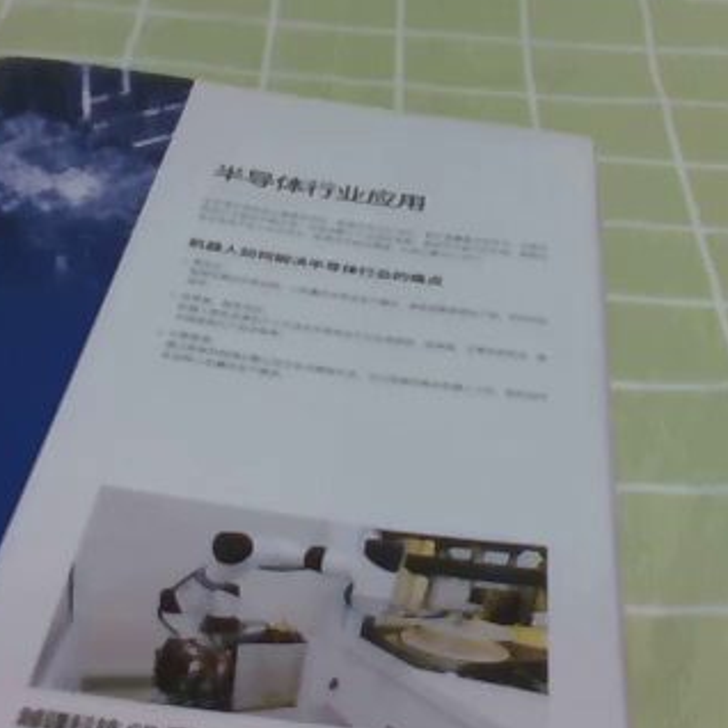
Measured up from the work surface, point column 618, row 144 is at 0.0 centimeters.
